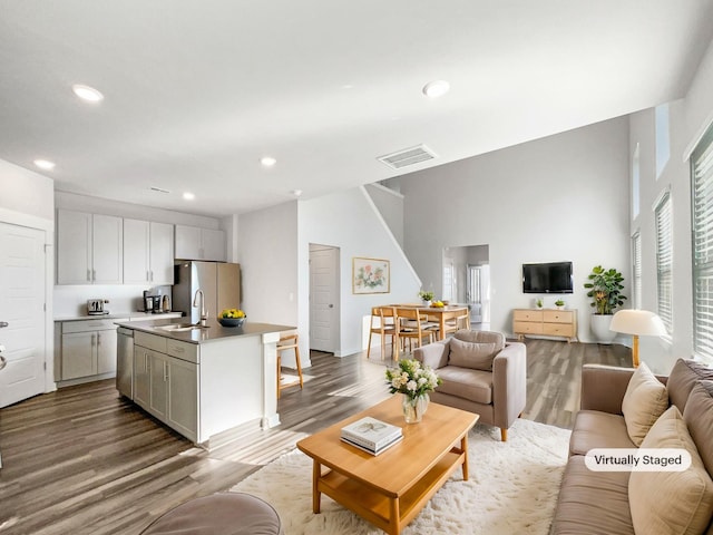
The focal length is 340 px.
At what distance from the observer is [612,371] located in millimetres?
2314

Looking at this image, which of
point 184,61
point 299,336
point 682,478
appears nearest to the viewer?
point 682,478

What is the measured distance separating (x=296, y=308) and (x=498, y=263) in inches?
208

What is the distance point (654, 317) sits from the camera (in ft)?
8.45

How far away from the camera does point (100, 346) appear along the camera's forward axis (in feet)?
15.1

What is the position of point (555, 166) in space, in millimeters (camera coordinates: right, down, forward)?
(4400, -2231, 7457)

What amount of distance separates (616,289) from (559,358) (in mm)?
2311

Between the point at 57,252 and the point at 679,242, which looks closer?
the point at 679,242

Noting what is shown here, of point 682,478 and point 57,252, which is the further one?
point 57,252

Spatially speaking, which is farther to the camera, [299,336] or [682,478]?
[299,336]

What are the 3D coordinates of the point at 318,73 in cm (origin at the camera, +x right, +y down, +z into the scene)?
(-23, -115, 200)

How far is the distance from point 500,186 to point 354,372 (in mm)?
5915

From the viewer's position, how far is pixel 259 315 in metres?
5.67

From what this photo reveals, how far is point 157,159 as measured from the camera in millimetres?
3402

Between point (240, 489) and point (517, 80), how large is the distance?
310cm

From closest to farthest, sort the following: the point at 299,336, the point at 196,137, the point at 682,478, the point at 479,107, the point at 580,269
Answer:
the point at 682,478 < the point at 479,107 < the point at 196,137 < the point at 299,336 < the point at 580,269

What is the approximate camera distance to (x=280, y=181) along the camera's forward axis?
417cm

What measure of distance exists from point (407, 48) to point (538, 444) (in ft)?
9.54

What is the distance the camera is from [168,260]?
217 inches

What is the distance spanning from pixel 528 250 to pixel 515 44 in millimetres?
6774

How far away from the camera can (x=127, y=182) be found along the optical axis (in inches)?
163

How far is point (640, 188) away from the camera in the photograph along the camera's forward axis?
4.92m

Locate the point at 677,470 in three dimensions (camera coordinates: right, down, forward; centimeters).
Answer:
(105, 67, 110)
